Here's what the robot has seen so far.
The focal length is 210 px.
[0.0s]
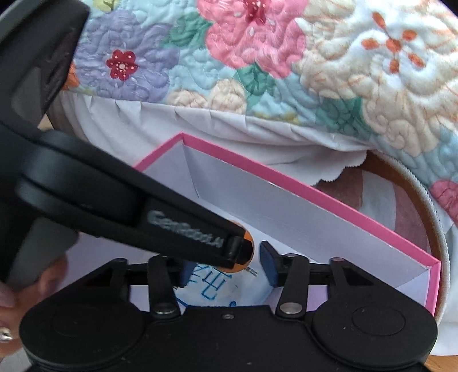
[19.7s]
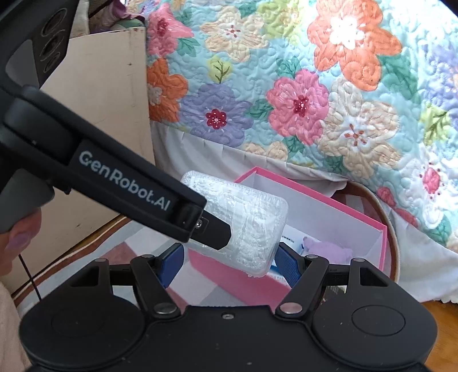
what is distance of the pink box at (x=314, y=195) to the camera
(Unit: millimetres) 367 mm, roughly.
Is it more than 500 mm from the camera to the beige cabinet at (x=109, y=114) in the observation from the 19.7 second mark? No
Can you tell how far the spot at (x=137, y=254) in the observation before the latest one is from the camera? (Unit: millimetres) It's 224 mm away.
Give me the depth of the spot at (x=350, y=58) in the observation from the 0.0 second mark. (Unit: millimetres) I'd estimate 99 mm.
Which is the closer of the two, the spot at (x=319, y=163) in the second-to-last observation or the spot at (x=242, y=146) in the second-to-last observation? The spot at (x=319, y=163) in the second-to-last observation sits closer.
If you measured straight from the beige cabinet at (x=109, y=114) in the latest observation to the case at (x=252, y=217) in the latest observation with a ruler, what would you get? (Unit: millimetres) I get 344 mm.
